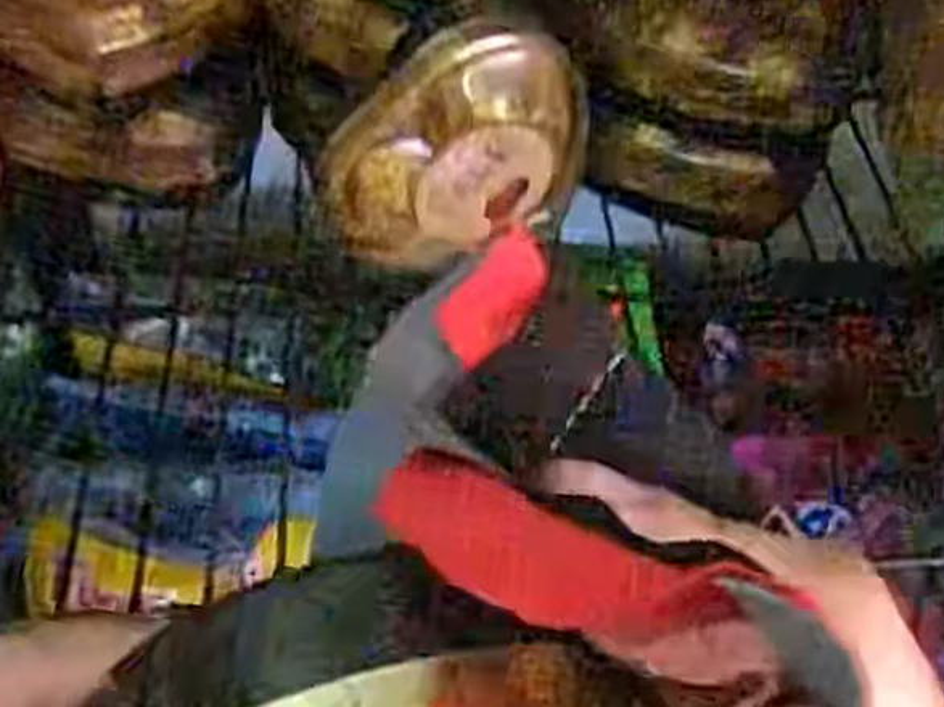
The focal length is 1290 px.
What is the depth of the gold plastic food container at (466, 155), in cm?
43.1
